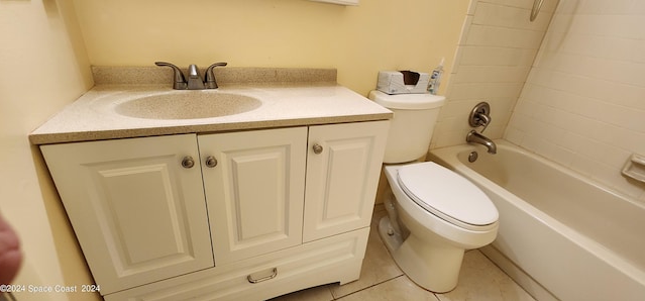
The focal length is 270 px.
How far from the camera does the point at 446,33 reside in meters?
1.35

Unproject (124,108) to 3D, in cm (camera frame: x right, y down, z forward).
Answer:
(-62, -13, 84)

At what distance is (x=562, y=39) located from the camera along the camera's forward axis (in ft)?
4.98

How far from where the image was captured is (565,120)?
155cm

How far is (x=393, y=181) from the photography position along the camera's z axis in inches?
49.5

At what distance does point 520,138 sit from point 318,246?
5.19ft

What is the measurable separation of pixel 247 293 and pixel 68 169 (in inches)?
28.3

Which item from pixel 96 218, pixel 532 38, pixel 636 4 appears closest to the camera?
pixel 96 218

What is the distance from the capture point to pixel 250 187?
834 millimetres

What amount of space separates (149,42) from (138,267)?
76 cm

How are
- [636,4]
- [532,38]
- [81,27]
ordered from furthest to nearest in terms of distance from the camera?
[532,38] → [636,4] → [81,27]

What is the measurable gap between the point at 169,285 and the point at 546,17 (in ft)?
7.40

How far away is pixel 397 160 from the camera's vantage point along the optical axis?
4.35 feet

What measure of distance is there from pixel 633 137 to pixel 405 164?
1107 mm

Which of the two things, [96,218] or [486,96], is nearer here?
[96,218]

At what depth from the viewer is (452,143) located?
1.70 meters

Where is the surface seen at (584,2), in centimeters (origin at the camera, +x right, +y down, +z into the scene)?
(138, -78, 141)

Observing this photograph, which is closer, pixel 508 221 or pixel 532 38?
pixel 508 221

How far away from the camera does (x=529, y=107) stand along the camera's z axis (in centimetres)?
171

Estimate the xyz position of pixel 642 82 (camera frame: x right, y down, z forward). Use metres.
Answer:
(1.50, -0.32, 1.26)

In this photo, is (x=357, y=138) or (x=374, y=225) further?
(x=374, y=225)

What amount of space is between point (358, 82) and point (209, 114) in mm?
697

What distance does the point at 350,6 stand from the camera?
1.13 meters
